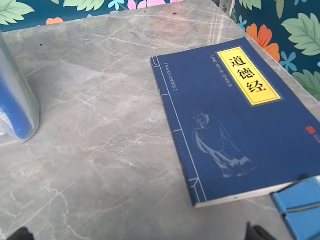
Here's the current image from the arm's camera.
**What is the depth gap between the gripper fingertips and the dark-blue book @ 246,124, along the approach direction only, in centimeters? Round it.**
In the pointing direction, the distance still to close between the jaws and the dark-blue book @ 246,124 is 12 cm.

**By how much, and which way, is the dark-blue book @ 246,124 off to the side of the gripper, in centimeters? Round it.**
For the fingers to line up with the dark-blue book @ 246,124, the hand should shift 11 cm right.

